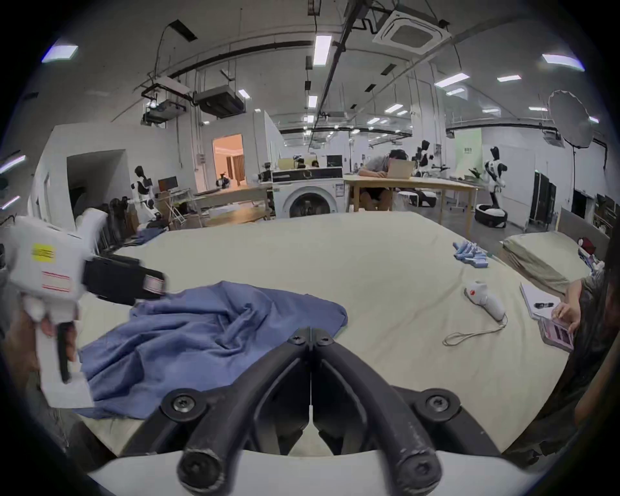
The depth of the surface at (371, 118) is 6.37 metres.
The surface at (224, 278) lies at roughly 0.49 metres from the camera.
Going straight from the surface at (167, 154) to the surface at (371, 118) covers 7.97 metres.
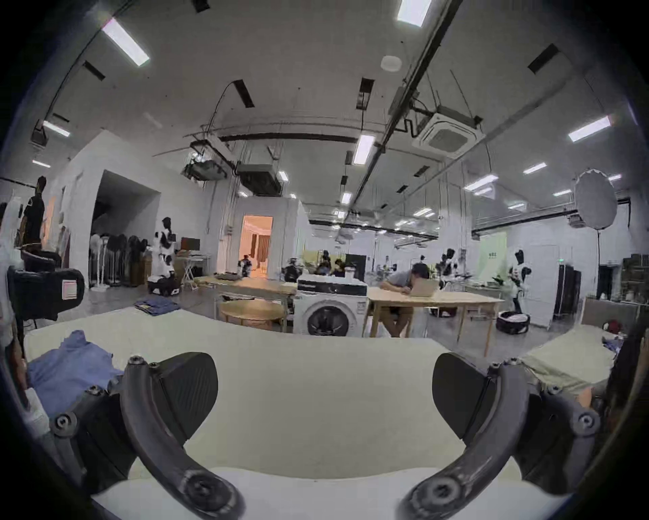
The depth of the surface at (231, 216) is 6.18 metres.
The surface at (434, 356) lies at roughly 0.82 metres from the camera.
Going straight from the surface at (446, 313) to the surface at (302, 192) covers 7.56 metres.
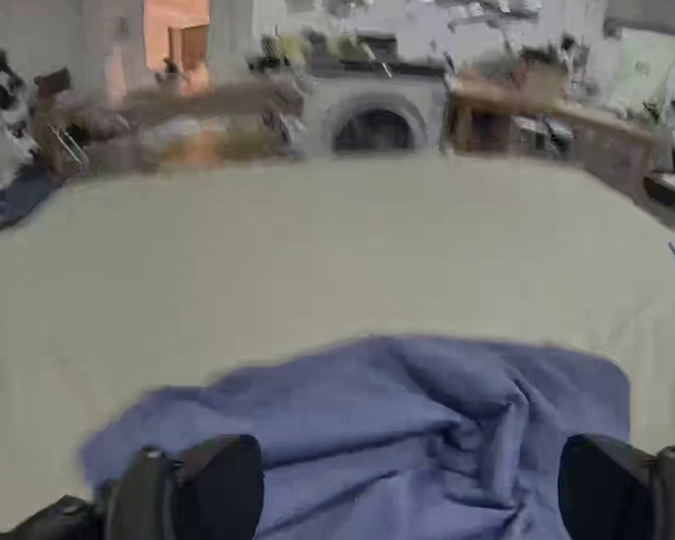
The depth of the surface at (254, 314) is 0.39 metres.
The surface at (276, 399) lies at roughly 0.25 metres from the camera.
Going straight from the surface at (254, 314) to the surface at (135, 327) covers 0.15 metres.
